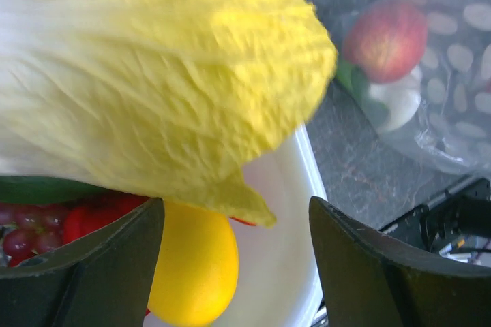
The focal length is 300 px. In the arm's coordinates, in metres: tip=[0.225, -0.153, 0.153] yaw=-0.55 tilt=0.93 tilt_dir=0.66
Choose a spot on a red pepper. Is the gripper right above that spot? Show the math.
Red pepper: pixel (101, 211)
Going straight down, the gripper lands at: (235, 201)
Offset right in the picture ≈ -0.060 m
Offset up in the picture ≈ -0.013 m
Picture right, in the arm's axes = (cos(yaw), sin(yaw)) = (cos(-0.55), sin(-0.55)) = (0.853, -0.523)
Picture up, in the arm's axes = (-sin(yaw), cos(yaw)) = (0.523, 0.853)
Move = offset right × picture right + offset up × picture up = -0.060 × (0.853, -0.523) + (-0.013) × (0.523, 0.853) = (-0.058, 0.020) m
Target = tip + move = (0.225, -0.153) + (-0.058, 0.020) = (0.167, -0.133) m
Distance to move = √((-0.058)² + 0.020²) = 0.061 m
Lined up (within 0.02 m)? 0.061 ≥ 0.02, so no
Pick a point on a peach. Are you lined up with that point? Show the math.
Peach: pixel (386, 40)
Going straight down, the gripper lands at: (235, 201)
Offset right in the picture ≈ 0.161 m
Offset up in the picture ≈ 0.121 m
Picture right, in the arm's axes = (cos(yaw), sin(yaw)) = (cos(-0.55), sin(-0.55)) = (0.853, -0.523)
Picture up, in the arm's axes = (-sin(yaw), cos(yaw)) = (0.523, 0.853)
Move = offset right × picture right + offset up × picture up = 0.161 × (0.853, -0.523) + 0.121 × (0.523, 0.853) = (0.201, 0.019) m
Target = tip + move = (0.225, -0.153) + (0.201, 0.019) = (0.426, -0.134) m
Distance to move = √(0.201² + 0.019²) = 0.202 m
Lined up (within 0.02 m)? 0.202 ≥ 0.02, so no
